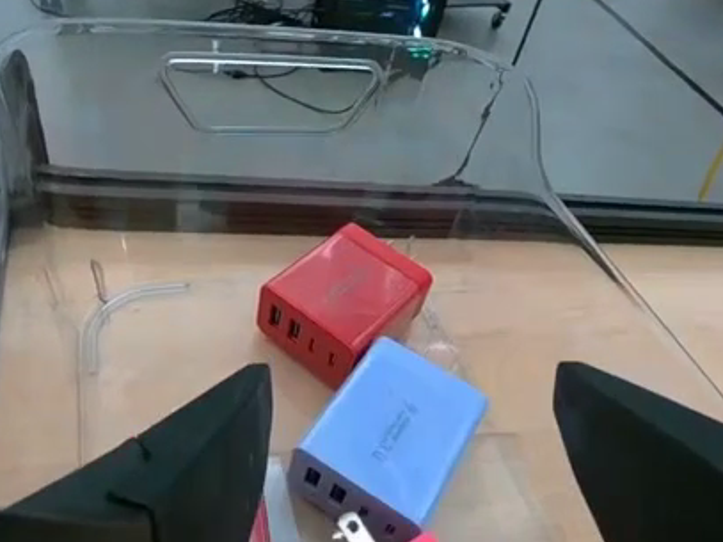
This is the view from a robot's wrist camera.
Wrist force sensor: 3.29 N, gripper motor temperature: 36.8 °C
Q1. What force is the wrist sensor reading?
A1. 3.29 N

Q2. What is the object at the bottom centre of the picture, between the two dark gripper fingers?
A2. It's a blue block-shaped charger with a row of USB ports on one end.

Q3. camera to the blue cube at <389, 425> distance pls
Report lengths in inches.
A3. 7.3 inches

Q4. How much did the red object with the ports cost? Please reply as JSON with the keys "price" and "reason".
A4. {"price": null, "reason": "The price can't be told from the photo."}

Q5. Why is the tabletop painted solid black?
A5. The tabletop isn't black; it's a light tan, wood-like colour.

